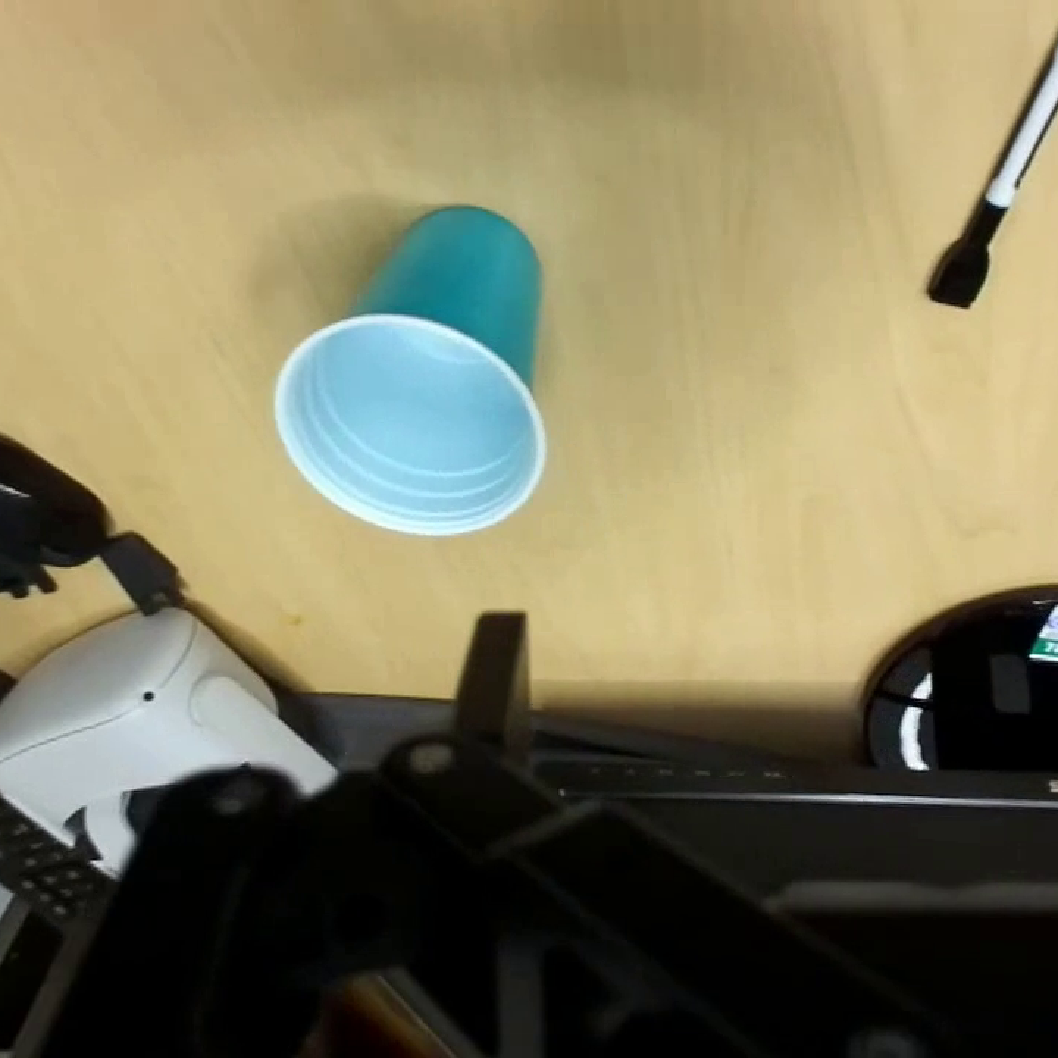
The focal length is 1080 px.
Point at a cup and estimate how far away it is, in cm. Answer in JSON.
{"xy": [465, 287], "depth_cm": 38.6}
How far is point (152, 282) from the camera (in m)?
0.495
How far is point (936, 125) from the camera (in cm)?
41.0
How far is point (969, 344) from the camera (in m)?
0.471
